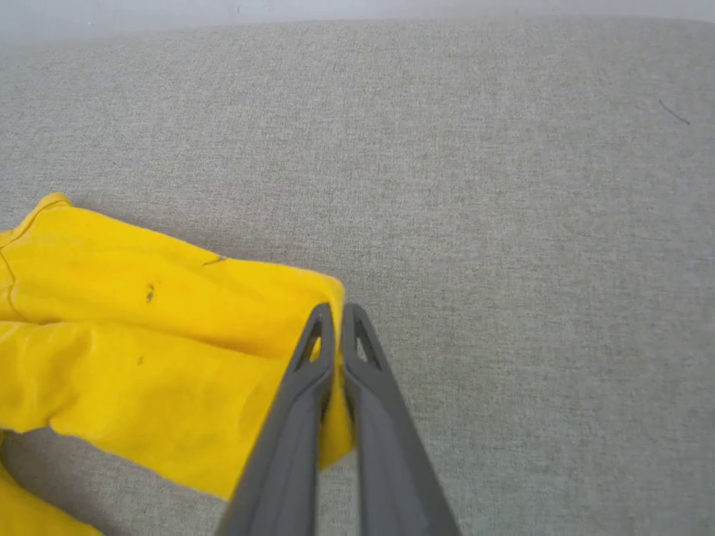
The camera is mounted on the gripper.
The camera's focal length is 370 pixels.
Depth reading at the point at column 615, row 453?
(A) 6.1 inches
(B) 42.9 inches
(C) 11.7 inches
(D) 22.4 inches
(A) 6.1 inches
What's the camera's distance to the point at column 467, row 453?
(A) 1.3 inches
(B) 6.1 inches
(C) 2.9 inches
(B) 6.1 inches
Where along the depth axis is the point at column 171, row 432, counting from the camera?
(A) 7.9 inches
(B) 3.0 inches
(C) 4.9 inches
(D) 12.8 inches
(C) 4.9 inches
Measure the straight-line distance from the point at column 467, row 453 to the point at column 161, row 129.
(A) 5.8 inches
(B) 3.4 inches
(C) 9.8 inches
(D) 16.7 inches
(C) 9.8 inches
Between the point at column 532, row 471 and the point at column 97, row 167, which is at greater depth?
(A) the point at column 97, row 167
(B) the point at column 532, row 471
(A) the point at column 97, row 167
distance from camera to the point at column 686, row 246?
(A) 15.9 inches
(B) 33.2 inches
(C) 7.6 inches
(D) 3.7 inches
(C) 7.6 inches
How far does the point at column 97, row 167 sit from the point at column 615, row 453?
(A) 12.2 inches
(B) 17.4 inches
(A) 12.2 inches
